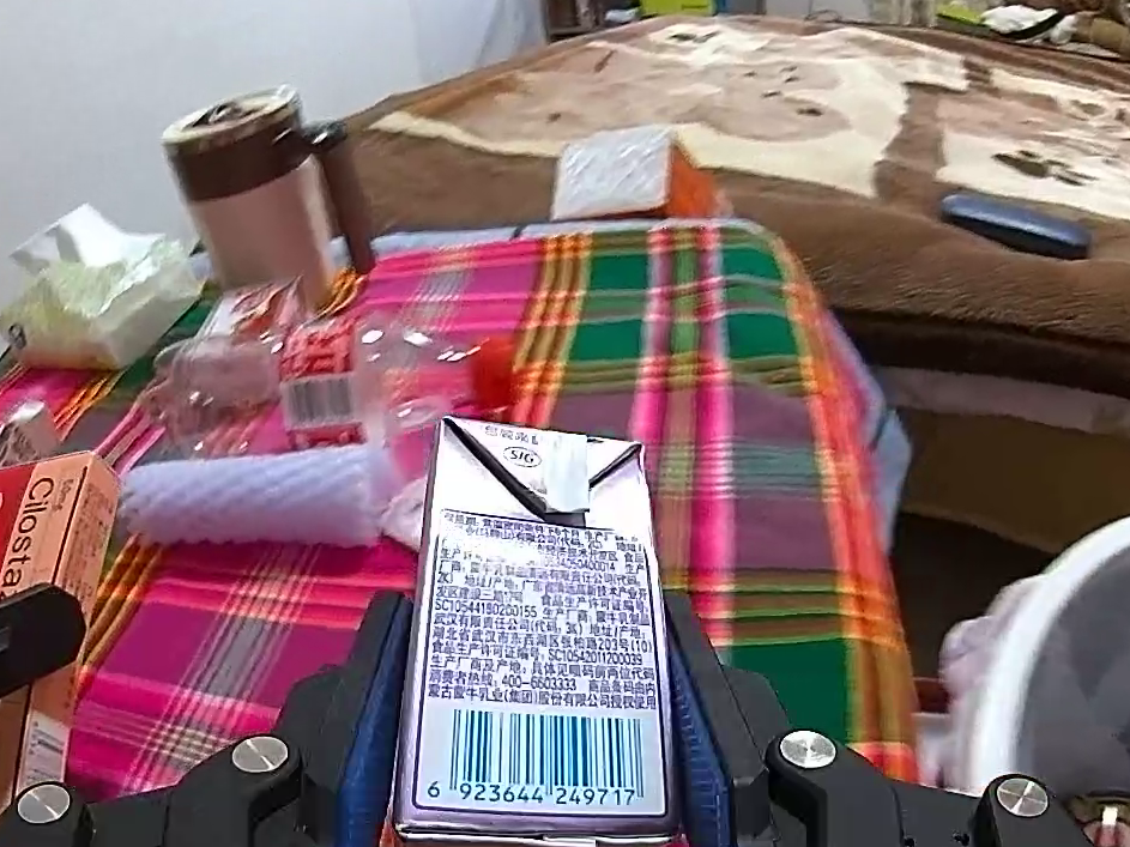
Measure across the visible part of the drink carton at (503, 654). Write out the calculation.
True size ~ 3.5 cm
Edges: (410, 647), (667, 668)
Size in pixels = sqrt((667 - 410)**2 + (668 - 647)**2) = 258 px
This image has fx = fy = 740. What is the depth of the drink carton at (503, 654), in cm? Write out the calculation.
Distance = focal length * true size / size in pixels = 740 * 3.5 / 258 = 10.0 cm
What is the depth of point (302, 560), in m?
0.266
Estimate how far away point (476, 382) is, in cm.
29.3
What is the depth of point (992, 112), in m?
0.865
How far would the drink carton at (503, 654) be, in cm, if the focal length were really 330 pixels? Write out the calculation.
Distance = focal length * true size / size in pixels = 330 * 3.5 / 258 = 4.5 cm
